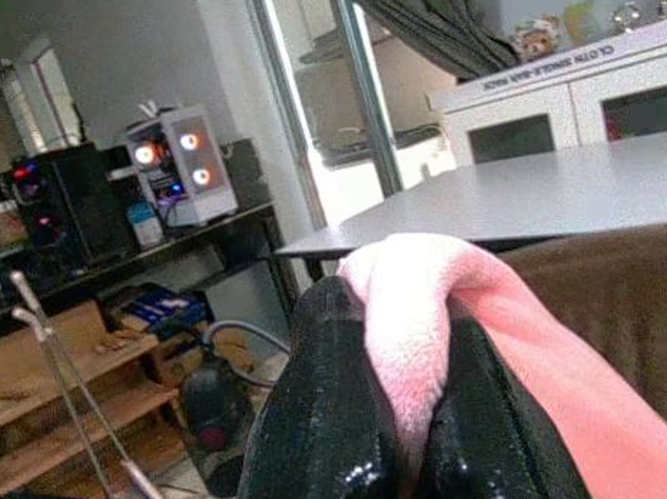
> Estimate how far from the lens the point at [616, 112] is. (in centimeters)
About 126 centimeters
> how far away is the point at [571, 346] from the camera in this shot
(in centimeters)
About 11 centimeters
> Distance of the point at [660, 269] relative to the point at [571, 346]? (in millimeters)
About 570 millimeters
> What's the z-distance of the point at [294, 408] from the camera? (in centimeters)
About 6 centimeters
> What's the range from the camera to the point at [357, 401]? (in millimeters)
About 63 millimeters
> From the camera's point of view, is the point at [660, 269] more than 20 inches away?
Yes
